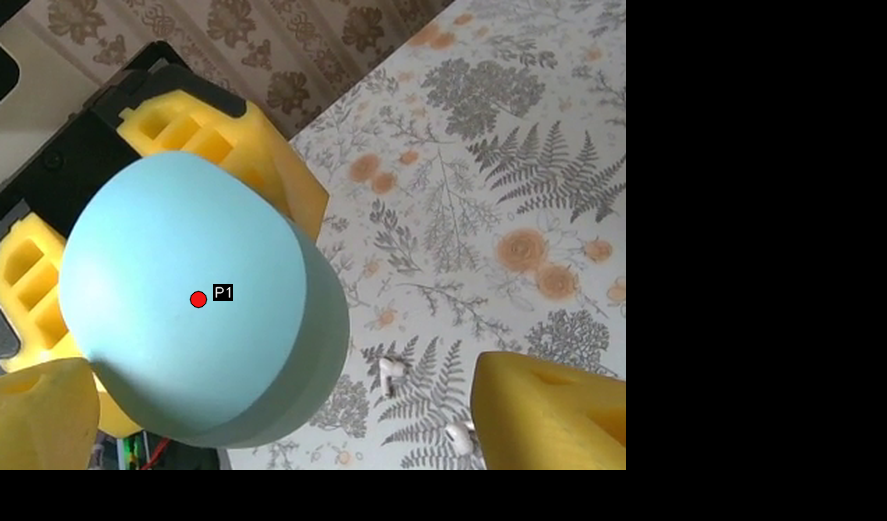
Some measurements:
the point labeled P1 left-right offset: Left 13 millimetres
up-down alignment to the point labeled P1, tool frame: Up 19 millimetres
